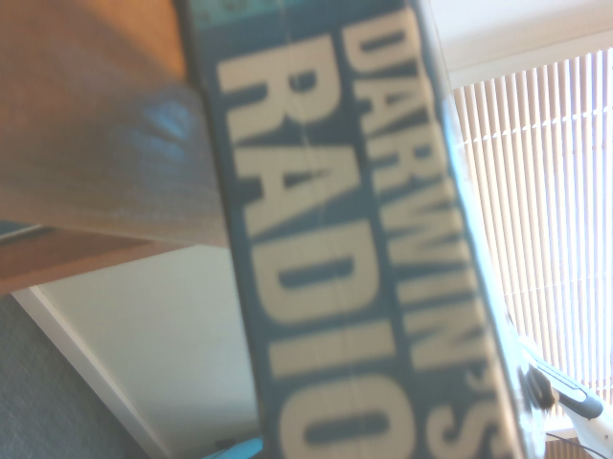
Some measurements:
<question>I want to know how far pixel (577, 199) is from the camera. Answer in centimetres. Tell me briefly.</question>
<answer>The z-distance from the camera to pixel (577, 199) is 124.6 cm.</answer>
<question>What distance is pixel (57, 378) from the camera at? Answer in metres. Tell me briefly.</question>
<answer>The estimated depth of pixel (57, 378) from the camera is 1.630 m.</answer>
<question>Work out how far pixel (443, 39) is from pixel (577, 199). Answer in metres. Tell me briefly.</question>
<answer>The real-world distance between pixel (443, 39) and pixel (577, 199) is approximately 0.483 m.</answer>
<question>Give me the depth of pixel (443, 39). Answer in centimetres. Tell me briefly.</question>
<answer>Looking through the camera, pixel (443, 39) is about 102.6 cm away.</answer>
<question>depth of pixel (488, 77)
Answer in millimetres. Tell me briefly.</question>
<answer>In this image, the depth of pixel (488, 77) is roughly 1068 mm.</answer>
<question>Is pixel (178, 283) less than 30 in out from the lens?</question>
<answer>no</answer>
